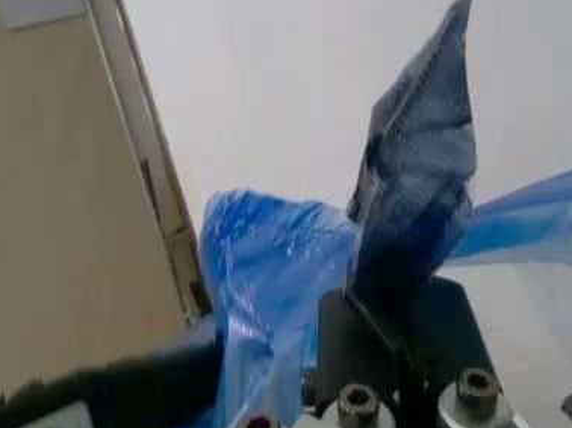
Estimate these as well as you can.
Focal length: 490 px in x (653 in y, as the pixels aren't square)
Is the spot at pixel (141, 378) farther from the camera than the spot at pixel (23, 5)?
Answer:
No.
What is the distance between the spot at pixel (70, 223) and the spot at pixel (226, 117), measured point to point, in m?
Answer:
1.63
Please tell me the depth of the spot at pixel (226, 117) as seen from the camera. (Unit: m)
Answer:
0.59
Estimate the distance from the camera to the spot at pixel (522, 6). (Unit: m)
Answer:
0.30
Depth reading at the spot at pixel (70, 223), in m?
Answer:
2.02
Measure the spot at pixel (55, 215) to the spot at pixel (141, 378), straight line. (Unit: m)
Answer:
2.05
depth of the spot at pixel (55, 215)
(Unit: m)
Answer:
1.98
What is the distance between the camera and the spot at pixel (97, 74), in m?
Answer:
2.16
